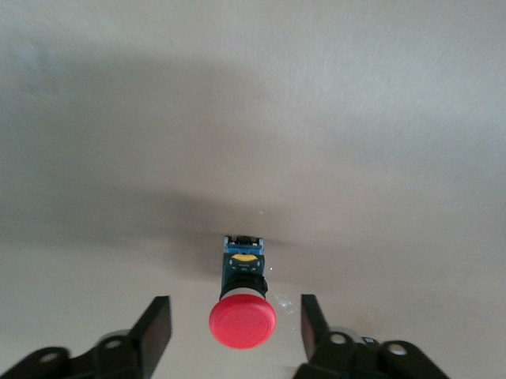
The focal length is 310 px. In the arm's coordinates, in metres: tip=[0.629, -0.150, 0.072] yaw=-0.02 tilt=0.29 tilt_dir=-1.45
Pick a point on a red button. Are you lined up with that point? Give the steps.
Red button: at (243, 319)
Going straight down, the gripper lands at: (236, 296)
Offset right in the picture ~ 0.003 m
Offset up in the picture ~ -0.010 m
Picture right, in the arm's axes = (cos(yaw), sin(yaw)) = (cos(-0.02), sin(-0.02)) = (1.000, -0.020)
Picture up, in the arm's axes = (-sin(yaw), cos(yaw)) = (0.020, 1.000)
Move = offset right * picture right + offset up * picture up = 0.003 * (1.000, -0.020) + (-0.010) * (0.020, 1.000) = (0.003, -0.010) m
New position = tip + move = (0.629, -0.150) + (0.003, -0.010) = (0.632, -0.160) m
Distance to move = sqrt(0.003**2 + (-0.010)**2) = 0.010 m
Lined up (within 0.02 m)? 0.010 < 0.02, so yes
